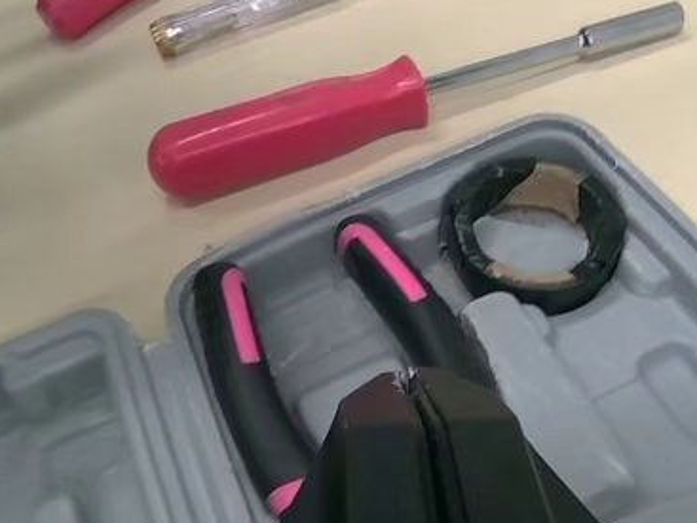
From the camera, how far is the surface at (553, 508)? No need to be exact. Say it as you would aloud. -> three inches
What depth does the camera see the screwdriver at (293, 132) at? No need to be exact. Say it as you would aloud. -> nine inches
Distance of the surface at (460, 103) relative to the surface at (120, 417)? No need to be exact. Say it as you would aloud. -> six inches
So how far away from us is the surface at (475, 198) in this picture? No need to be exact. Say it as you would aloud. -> eight inches
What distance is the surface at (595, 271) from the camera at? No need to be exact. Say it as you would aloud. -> seven inches
